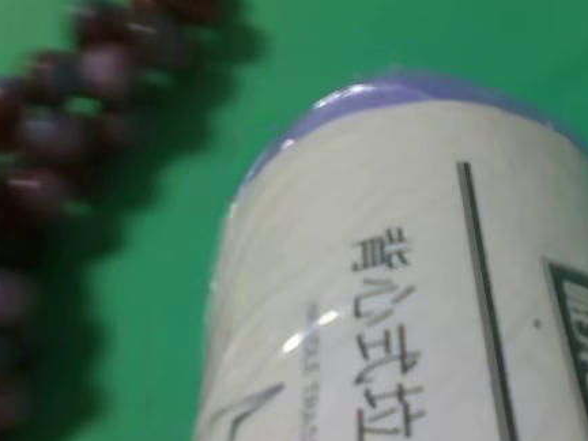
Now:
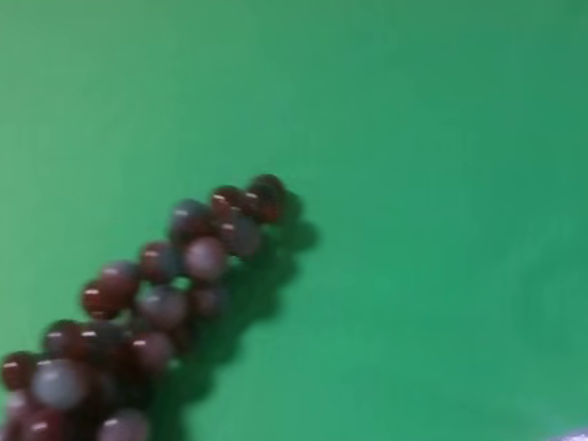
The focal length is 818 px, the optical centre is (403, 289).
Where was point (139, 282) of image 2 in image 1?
[21, 102]
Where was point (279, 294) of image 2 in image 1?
[211, 119]
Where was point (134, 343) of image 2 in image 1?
[10, 182]
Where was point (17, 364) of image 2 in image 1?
out of view
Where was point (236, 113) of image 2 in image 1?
out of view
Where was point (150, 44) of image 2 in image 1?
out of view
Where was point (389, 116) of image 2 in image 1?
out of view
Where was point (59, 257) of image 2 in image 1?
out of view
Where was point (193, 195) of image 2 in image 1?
out of view
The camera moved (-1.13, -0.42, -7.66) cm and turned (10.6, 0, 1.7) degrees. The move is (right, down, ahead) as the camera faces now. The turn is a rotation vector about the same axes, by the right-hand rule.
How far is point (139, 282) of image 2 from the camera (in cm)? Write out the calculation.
In image 1: (21, 102)
Lens distortion: small
Without the rotation = (21, 102) rotated by (-10.6, 0, -1.7) degrees = (27, 268)
Disparity in x = 27 − 139 = -112 px
Pixels from centre = 27 − 403 = -376 px
Depth = (focal length × move right − pixels from centre × move ahead) ÷ disparity = (818 × (-1.13) − (-376) × (-7.66)) ÷ (-112) = (-924.34 − 2880.16) ÷ (-112) = -3804.5 ÷ (-112) = 34.0 cm
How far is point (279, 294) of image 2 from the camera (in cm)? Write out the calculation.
In image 1: (211, 119)
Lens distortion: small
Without the rotation = (211, 119) rotated by (-10.6, 0, -1.7) degrees = (212, 278)
Disparity in x = 212 − 279 = -67 px
Pixels from centre = 212 − 403 = -191 px
Depth = (focal length × move right − pixels from centre × move ahead) ÷ disparity = (818 × (-1.13) − (-191) × (-7.66)) ÷ (-67) = (-924.34 − 1463.06) ÷ (-67) = -2387.4 ÷ (-67) = 35.6 cm
